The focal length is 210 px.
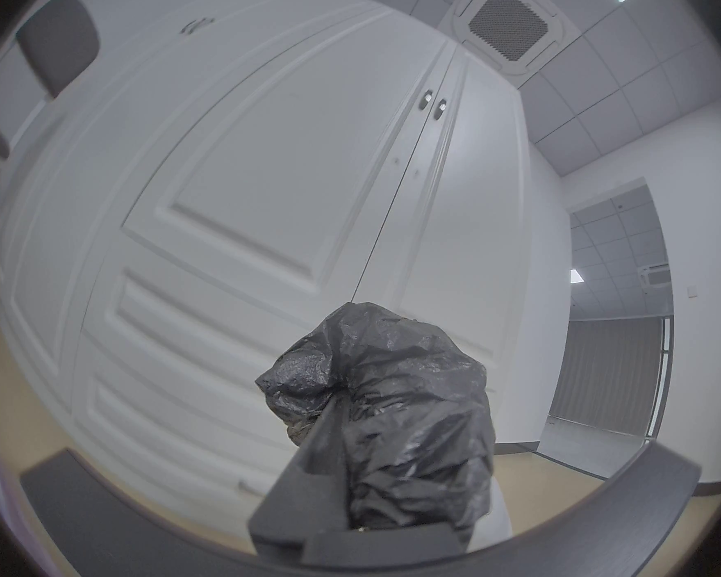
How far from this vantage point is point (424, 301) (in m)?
0.361

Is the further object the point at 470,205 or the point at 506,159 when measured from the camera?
the point at 506,159

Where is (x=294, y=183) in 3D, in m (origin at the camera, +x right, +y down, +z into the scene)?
(-0.106, -0.169, 0.313)

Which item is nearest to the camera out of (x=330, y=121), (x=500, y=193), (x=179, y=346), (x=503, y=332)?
(x=179, y=346)

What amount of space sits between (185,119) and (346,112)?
322mm

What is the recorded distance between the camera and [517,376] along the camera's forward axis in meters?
1.115

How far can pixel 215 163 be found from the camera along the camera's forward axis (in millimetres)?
274

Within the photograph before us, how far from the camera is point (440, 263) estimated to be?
1.252 feet

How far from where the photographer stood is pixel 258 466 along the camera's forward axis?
24.5 cm

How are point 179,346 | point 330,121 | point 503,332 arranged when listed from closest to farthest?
point 179,346
point 330,121
point 503,332

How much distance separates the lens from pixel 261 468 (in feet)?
0.806

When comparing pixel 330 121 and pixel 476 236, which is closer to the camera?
pixel 330 121

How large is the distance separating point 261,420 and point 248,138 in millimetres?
455

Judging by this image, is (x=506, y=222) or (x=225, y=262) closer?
(x=225, y=262)

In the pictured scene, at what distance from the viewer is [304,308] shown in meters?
0.298

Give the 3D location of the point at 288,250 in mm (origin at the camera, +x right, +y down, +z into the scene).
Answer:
(-106, -56, 300)

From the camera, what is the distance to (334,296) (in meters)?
0.314

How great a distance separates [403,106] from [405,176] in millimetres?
220

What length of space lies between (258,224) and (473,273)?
1.334ft

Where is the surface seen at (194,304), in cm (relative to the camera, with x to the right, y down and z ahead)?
(-23.2, 2.3, 24.9)

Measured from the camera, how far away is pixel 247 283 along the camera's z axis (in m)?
0.276

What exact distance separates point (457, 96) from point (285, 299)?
0.775 m

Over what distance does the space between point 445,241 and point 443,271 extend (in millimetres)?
62
